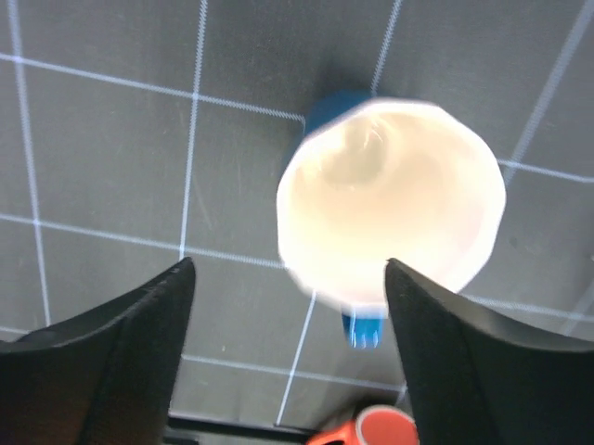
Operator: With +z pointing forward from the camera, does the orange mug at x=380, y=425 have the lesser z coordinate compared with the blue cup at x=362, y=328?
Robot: no
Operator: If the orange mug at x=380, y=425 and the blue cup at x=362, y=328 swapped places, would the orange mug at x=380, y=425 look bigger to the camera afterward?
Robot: yes
